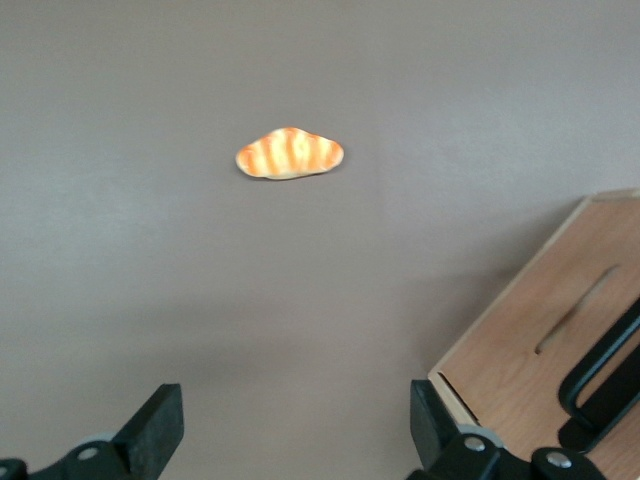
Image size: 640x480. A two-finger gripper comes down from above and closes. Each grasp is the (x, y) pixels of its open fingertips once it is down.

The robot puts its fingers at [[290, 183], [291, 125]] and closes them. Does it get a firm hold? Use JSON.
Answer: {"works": true}

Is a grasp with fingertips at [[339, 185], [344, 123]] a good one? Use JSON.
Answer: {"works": false, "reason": "slips"}

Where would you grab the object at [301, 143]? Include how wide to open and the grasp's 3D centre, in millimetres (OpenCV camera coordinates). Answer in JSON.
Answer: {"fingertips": [[290, 122], [291, 186]], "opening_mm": 84, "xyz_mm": [-42, -120, 511]}

